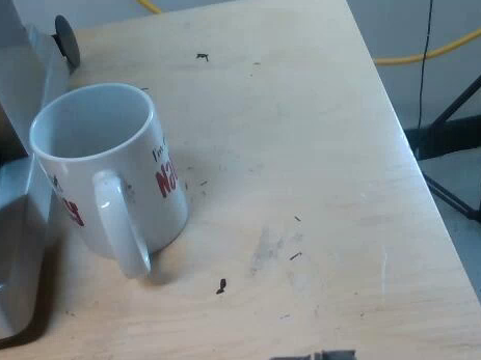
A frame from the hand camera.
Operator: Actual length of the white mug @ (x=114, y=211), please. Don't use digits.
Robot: Twelve centimetres.
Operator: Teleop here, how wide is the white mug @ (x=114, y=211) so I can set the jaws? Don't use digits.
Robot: Eight centimetres.
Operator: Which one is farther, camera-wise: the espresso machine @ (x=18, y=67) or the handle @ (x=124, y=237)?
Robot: The espresso machine.
